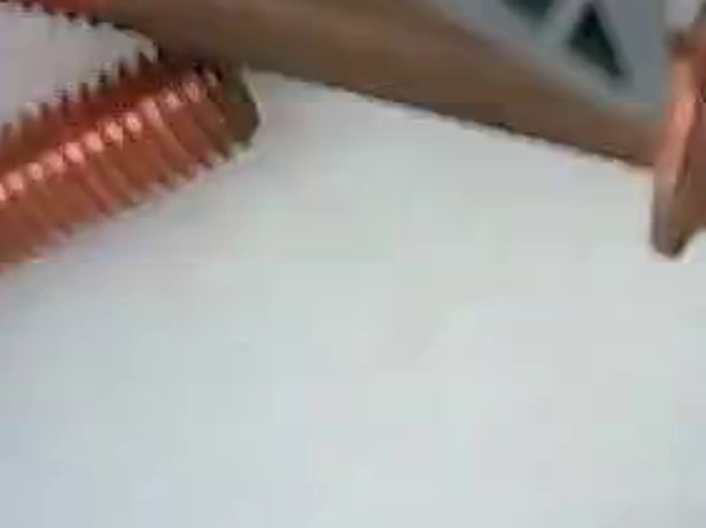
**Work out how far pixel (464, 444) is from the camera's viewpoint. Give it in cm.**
Looks like 13.6cm.

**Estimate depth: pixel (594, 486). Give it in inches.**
Approximately 5.3in.

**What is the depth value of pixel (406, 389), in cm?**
Maybe 13.6cm.

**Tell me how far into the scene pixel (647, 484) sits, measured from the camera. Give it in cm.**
13.5cm.

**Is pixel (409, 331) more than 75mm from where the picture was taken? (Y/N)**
Y

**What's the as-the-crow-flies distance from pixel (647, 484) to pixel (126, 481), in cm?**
~6.4cm

